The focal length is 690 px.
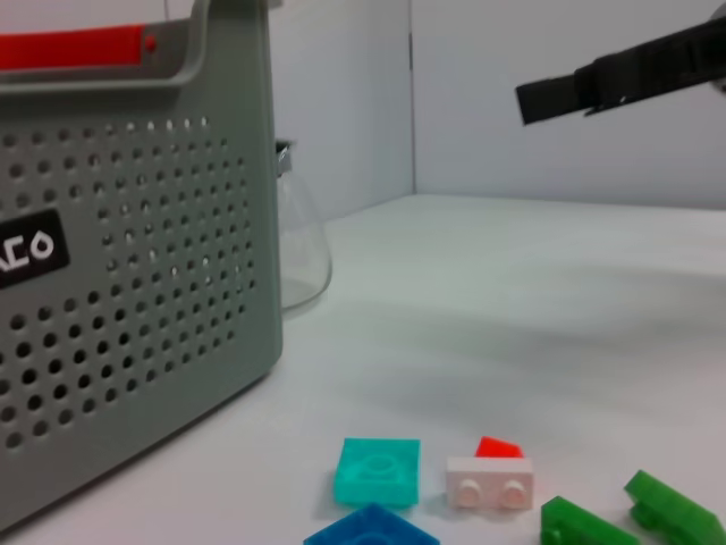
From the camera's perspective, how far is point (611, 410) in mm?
328

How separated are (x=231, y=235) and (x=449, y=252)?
12.87 inches

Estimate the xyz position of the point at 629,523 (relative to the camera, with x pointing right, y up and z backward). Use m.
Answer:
(0.097, -0.088, -0.248)

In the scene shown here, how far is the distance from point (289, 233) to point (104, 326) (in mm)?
227

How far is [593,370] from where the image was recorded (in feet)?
1.214

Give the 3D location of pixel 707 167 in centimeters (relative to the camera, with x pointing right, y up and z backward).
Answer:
(37.3, 11.7, -74.0)

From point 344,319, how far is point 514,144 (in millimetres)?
471

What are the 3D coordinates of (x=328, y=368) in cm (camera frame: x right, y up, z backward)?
(-1.6, -5.2, -39.2)

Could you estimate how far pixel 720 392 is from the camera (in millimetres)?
339

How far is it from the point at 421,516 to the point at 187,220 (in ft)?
0.516

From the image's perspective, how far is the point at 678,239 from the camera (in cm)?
62.6

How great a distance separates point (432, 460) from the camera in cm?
29.5

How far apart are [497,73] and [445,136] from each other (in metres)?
0.102

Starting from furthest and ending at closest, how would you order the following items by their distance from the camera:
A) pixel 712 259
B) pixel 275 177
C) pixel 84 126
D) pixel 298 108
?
pixel 298 108
pixel 712 259
pixel 275 177
pixel 84 126

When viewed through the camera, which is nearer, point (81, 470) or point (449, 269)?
point (81, 470)

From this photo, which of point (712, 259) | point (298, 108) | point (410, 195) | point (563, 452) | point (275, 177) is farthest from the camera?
point (410, 195)

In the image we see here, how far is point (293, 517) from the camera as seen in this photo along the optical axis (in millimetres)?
261

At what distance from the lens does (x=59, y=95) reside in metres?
0.240

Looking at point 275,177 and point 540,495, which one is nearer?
point 540,495

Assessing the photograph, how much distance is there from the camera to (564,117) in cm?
80.9

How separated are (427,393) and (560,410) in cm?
6.6

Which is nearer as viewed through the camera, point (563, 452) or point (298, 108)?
point (563, 452)

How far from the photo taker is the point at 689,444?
0.297m
